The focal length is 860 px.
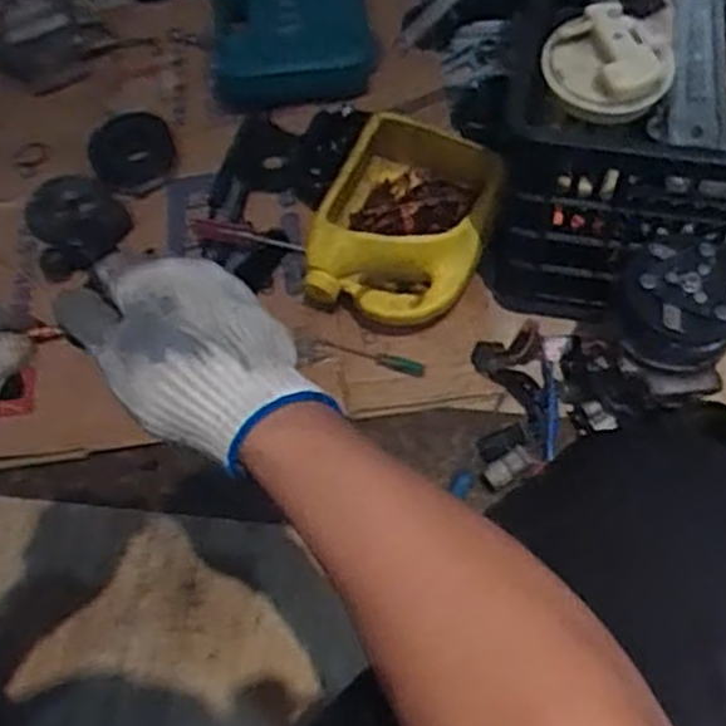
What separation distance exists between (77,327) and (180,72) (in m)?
0.766

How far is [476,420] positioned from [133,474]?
1.203 ft

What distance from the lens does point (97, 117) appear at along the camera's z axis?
1051 millimetres

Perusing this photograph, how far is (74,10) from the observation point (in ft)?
3.560

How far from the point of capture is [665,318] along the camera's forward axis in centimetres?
72.8

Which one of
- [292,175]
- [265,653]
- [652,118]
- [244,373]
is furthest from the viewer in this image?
[292,175]

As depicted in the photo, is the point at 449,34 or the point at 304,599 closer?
the point at 304,599

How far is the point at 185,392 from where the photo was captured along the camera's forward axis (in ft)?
1.256

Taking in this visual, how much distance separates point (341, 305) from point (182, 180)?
268 millimetres

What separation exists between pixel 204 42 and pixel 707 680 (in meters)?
0.981

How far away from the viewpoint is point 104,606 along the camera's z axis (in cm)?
84.2

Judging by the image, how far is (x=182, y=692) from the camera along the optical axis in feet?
2.612

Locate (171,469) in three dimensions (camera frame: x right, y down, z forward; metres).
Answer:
(-0.201, 0.113, 0.906)

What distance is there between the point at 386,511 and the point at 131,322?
144mm

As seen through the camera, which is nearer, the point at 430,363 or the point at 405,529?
the point at 405,529

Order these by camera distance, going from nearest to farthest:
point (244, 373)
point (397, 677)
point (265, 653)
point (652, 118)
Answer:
point (397, 677) → point (244, 373) → point (265, 653) → point (652, 118)

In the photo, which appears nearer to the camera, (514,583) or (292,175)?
(514,583)

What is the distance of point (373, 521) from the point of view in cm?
34.8

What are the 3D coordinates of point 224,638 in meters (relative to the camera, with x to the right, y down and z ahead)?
(-0.134, 0.267, 0.818)

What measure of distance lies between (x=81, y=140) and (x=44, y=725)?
65.4 cm

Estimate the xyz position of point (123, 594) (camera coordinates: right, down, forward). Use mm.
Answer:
(-236, 230, 845)

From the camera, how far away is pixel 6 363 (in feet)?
1.383

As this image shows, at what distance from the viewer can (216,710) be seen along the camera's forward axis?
78.8cm
